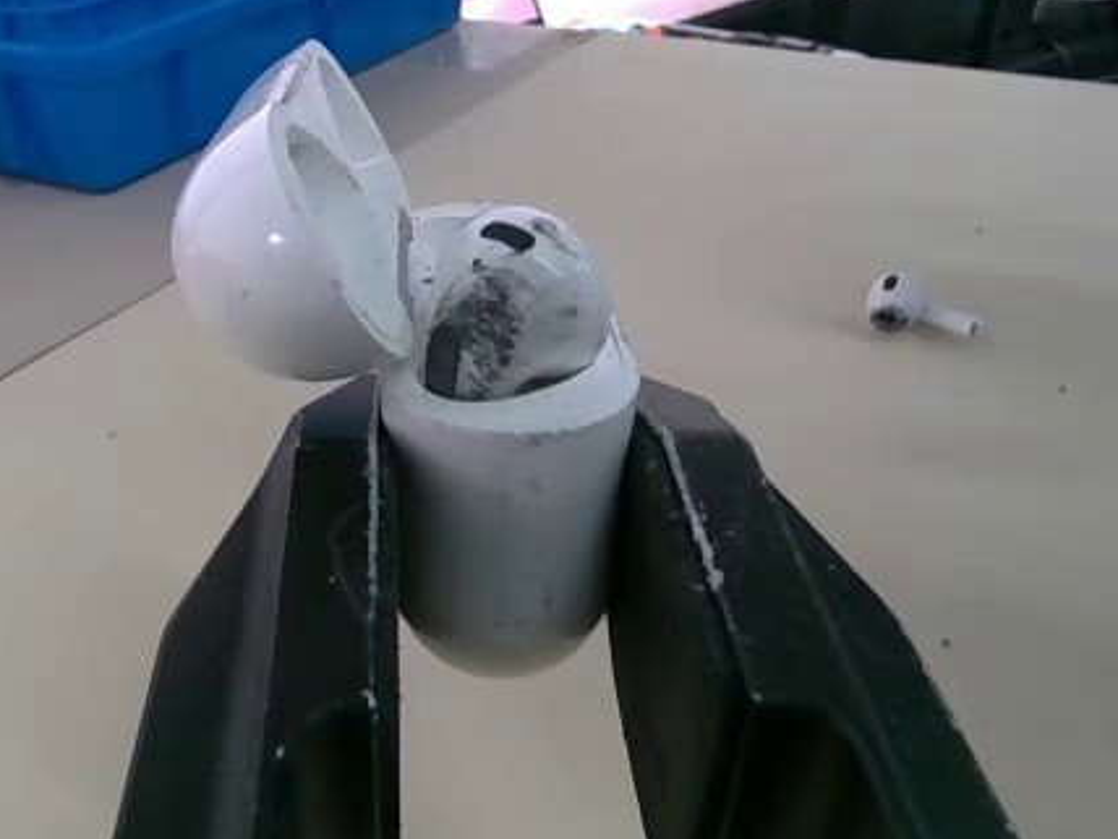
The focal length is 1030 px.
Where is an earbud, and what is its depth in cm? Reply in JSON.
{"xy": [518, 317], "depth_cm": 7.3}
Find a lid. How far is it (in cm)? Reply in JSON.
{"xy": [291, 226], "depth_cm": 6.7}
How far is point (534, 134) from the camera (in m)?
0.462
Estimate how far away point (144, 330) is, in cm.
30.1
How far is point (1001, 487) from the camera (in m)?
0.225
